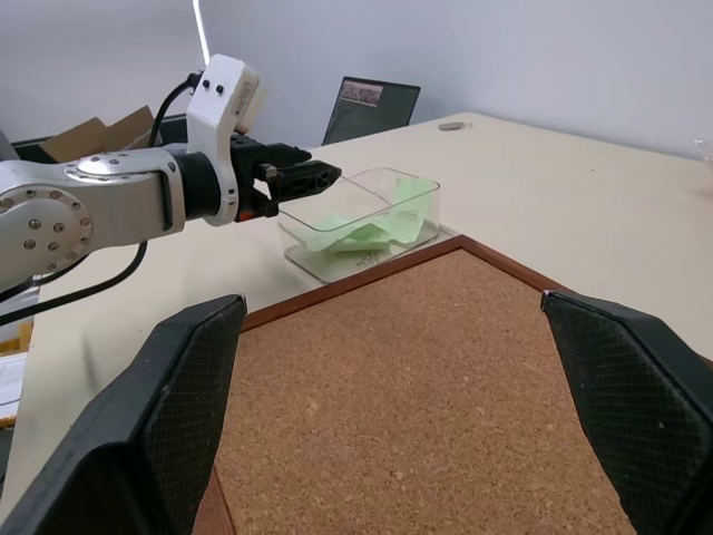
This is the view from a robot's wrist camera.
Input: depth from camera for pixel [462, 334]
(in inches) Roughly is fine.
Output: 12in
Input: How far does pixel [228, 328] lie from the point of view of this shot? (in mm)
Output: 88mm
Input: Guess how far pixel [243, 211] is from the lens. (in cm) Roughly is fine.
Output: 33cm
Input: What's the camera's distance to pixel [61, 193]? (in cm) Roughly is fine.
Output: 24cm
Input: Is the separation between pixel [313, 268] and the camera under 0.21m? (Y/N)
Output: N
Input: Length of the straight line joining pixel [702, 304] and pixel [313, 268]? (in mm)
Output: 307mm
